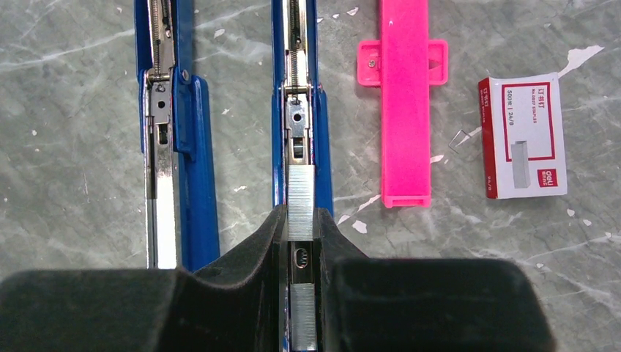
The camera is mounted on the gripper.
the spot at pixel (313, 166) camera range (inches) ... 5.9
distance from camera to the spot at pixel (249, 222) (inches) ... 7.4
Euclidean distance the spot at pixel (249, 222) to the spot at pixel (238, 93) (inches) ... 3.1
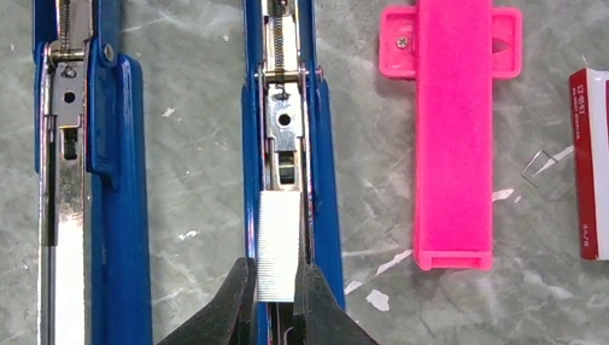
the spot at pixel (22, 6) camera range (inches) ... 8.2
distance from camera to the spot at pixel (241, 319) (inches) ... 3.9
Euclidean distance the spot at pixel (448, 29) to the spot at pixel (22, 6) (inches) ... 6.4
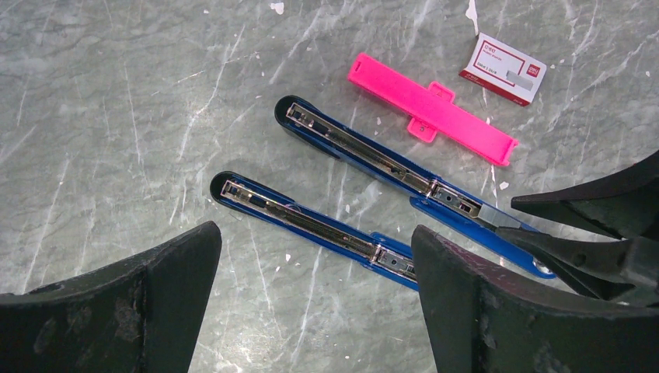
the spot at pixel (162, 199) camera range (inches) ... 11.4
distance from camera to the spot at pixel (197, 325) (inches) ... 4.8
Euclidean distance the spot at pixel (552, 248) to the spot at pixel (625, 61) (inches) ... 9.3
